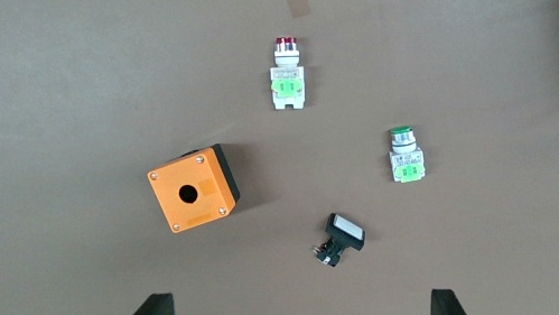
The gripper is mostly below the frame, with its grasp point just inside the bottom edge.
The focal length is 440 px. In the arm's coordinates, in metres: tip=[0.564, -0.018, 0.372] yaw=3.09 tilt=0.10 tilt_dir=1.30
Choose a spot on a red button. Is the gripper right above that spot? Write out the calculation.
Red button: at (286, 74)
Spot straight below the gripper: (330, 130)
Error right in the picture ~ -0.049 m
Error up in the picture ~ 0.072 m
Picture right, in the arm's axes = (cos(yaw), sin(yaw)) = (cos(3.09), sin(3.09)) = (-0.999, 0.052)
Picture up, in the arm's axes = (-sin(yaw), cos(yaw)) = (-0.052, -0.999)
Move = error right * picture right + error up * picture up = -0.049 * (-0.999, 0.052) + 0.072 * (-0.052, -0.999) = (0.045, -0.074) m
New position = tip + move = (0.564, -0.018) + (0.045, -0.074) = (0.609, -0.092) m
Distance to move = sqrt(0.045**2 + (-0.074)**2) = 0.087 m
Lined up (within 0.02 m)? 0.087 >= 0.02, so no
